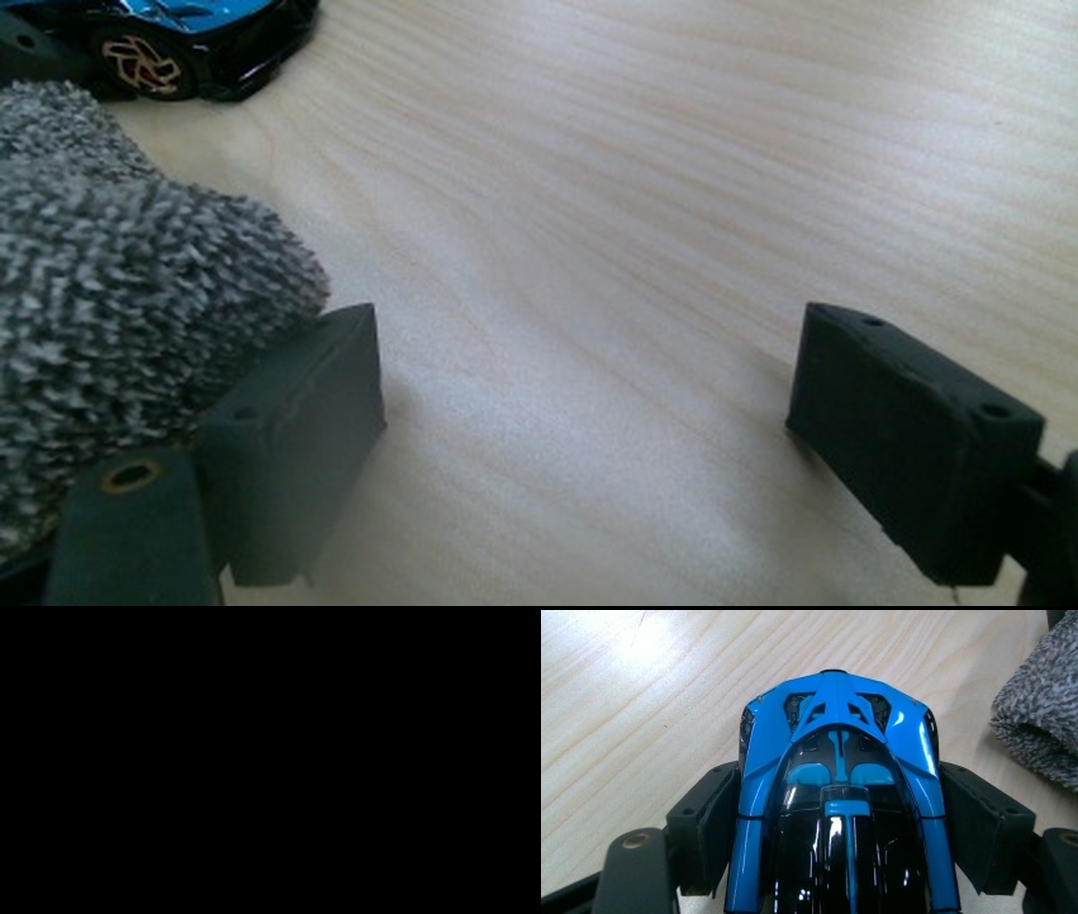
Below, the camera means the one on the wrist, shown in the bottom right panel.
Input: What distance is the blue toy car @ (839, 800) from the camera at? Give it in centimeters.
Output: about 6.7cm
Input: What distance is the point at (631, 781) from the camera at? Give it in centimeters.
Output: about 11.1cm
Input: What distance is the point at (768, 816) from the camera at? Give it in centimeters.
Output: about 7.3cm
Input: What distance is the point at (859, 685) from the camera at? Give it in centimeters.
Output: about 9.4cm
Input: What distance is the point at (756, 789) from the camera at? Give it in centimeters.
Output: about 7.6cm
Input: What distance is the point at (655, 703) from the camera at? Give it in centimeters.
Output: about 12.5cm
